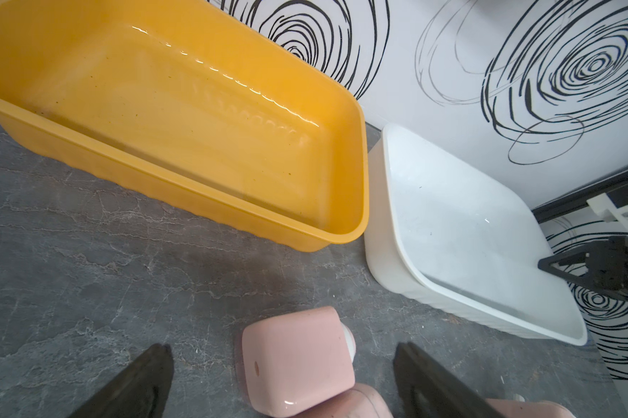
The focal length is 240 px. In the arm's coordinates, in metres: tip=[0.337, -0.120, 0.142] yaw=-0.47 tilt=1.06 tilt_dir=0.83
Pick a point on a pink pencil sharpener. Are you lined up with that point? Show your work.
Pink pencil sharpener: at (294, 371)
Where the gripper would land if lowered straight down: (213, 359)
Gap right in the picture: about 0.036 m
Gap up in the picture: about -0.007 m
Picture right, in the arm's axes = (cos(yaw), sin(yaw)) = (cos(-0.47), sin(-0.47)) = (0.892, -0.453)
Picture up, in the arm's axes = (-sin(yaw), cos(yaw)) = (0.453, 0.892)
Move = gap right * picture right + gap up * picture up = 0.036 * (0.892, -0.453) + (-0.007) * (0.453, 0.892) = (0.029, -0.023) m
New position = tip + move = (0.337, -0.120) + (0.029, -0.023) = (0.366, -0.143) m
Length of the move = sqrt(0.029^2 + (-0.023)^2) = 0.037 m
Lined up (within 0.02 m)? 0.037 >= 0.02, so no
